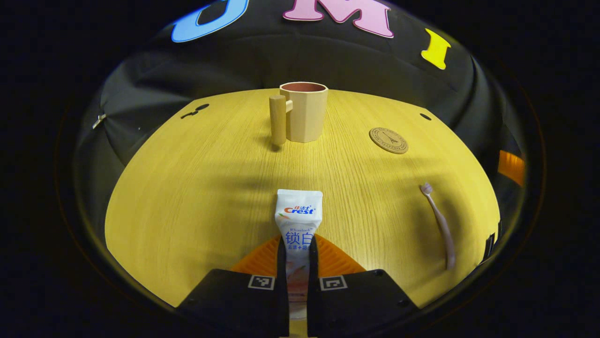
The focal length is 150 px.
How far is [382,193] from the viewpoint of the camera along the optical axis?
18.7 cm

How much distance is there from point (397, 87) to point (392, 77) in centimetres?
6.1

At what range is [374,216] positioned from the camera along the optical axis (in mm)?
164

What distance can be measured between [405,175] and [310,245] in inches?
8.08

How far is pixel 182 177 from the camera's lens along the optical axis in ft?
0.632

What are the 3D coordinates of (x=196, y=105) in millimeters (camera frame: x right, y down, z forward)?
(-390, -287, 414)

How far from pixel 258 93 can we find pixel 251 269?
54.6cm

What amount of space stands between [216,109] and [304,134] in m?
0.323

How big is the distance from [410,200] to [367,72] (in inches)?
19.14

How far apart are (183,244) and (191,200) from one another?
0.241ft

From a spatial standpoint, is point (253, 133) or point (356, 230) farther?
point (253, 133)

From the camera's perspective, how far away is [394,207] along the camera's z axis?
17.2 centimetres

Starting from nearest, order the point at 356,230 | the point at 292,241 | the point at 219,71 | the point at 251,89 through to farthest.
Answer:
1. the point at 292,241
2. the point at 356,230
3. the point at 219,71
4. the point at 251,89

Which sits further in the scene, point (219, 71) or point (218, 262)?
point (219, 71)

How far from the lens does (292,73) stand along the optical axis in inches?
15.95

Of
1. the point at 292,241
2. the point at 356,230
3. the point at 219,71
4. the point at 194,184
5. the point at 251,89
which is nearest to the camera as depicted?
the point at 292,241

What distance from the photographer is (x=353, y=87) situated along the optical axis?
452mm

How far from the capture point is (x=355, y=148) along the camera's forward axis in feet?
0.819

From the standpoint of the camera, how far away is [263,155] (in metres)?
0.230

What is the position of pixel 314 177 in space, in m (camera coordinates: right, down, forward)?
(0.020, 0.007, 0.203)

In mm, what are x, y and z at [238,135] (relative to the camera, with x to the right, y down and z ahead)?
(-120, -83, 267)

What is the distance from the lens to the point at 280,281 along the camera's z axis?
6.7 centimetres

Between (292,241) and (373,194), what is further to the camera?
(373,194)
